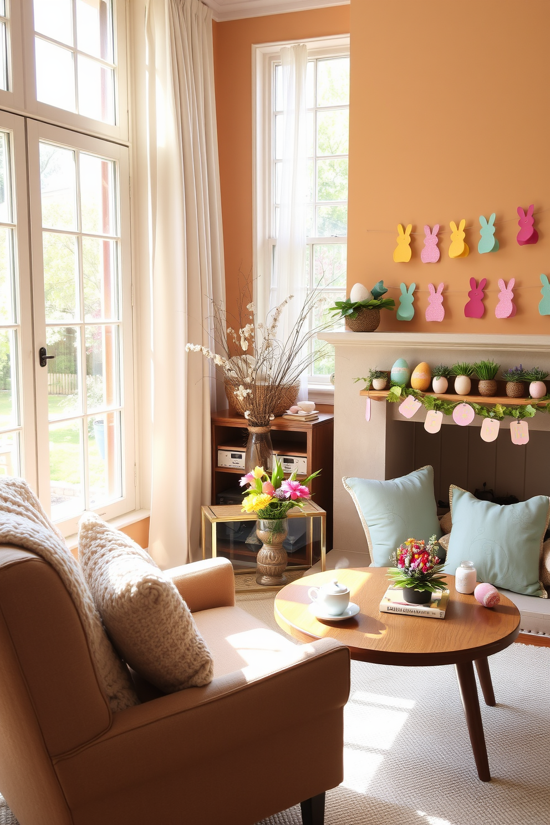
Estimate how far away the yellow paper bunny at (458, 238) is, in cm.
328.7
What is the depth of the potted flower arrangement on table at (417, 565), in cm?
225.8
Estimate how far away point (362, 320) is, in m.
3.441
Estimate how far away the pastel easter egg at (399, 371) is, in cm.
337.1
